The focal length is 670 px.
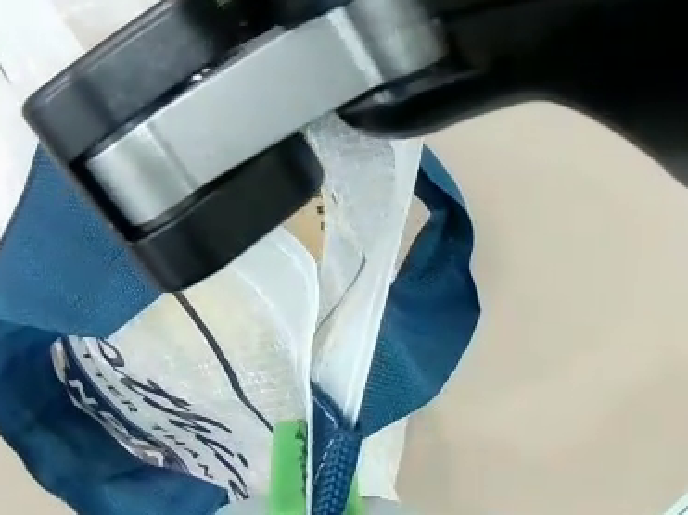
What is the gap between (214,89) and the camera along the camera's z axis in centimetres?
6.3

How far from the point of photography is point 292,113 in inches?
2.53

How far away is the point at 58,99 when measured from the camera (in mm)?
62

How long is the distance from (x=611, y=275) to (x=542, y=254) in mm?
61

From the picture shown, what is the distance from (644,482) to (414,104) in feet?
1.620

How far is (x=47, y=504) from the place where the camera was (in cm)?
35.9

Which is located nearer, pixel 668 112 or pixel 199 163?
pixel 668 112

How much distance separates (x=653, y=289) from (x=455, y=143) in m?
0.191

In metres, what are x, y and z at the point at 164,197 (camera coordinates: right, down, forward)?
(-0.018, -0.006, 0.067)

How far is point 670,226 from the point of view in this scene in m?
0.476

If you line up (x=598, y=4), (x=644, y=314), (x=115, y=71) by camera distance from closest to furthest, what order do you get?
(x=598, y=4)
(x=115, y=71)
(x=644, y=314)

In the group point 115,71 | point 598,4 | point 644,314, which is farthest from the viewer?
point 644,314

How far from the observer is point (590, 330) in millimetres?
450

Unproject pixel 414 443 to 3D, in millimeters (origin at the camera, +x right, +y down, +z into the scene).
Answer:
(45, 118, 412)

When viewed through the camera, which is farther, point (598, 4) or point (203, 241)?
point (203, 241)

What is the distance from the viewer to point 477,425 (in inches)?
16.72

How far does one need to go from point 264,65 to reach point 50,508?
382 millimetres

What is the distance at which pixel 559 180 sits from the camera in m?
0.450

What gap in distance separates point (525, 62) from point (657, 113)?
11 millimetres

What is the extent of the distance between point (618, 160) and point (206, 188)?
457mm

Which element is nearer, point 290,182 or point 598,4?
point 598,4

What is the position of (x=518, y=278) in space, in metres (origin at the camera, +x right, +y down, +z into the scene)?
(0.116, 0.013, 0.437)

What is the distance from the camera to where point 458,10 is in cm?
5.2
